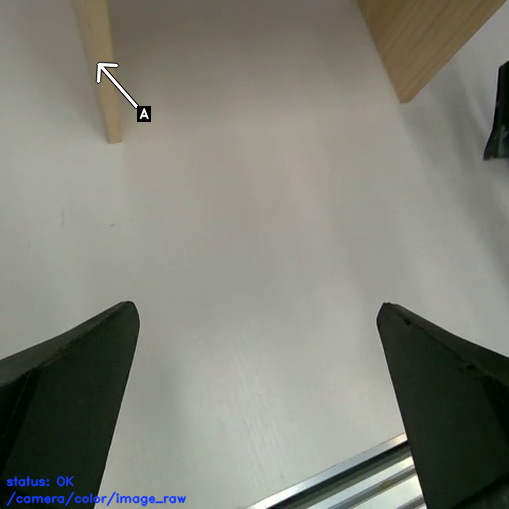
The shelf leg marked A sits 28.2 cm from the gripper's fingertips.
